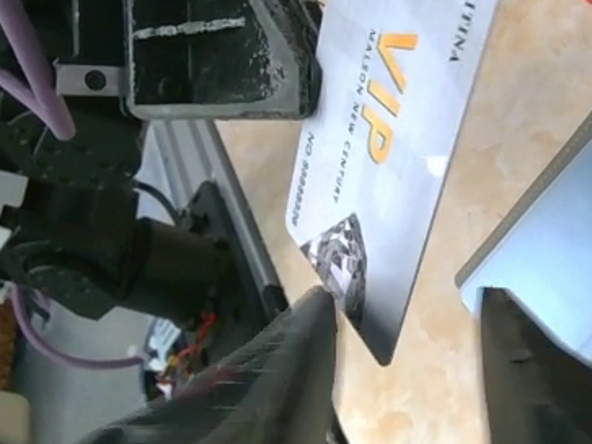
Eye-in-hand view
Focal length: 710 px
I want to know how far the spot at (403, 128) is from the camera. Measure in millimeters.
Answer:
~126 millimetres
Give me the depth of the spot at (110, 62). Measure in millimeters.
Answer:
~228 millimetres
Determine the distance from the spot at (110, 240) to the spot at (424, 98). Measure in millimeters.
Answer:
~351 millimetres
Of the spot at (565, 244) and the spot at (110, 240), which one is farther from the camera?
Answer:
the spot at (110, 240)
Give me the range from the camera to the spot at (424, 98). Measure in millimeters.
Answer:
~120 millimetres
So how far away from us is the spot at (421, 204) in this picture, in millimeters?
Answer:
~123 millimetres
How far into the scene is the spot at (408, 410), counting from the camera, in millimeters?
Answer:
~332 millimetres
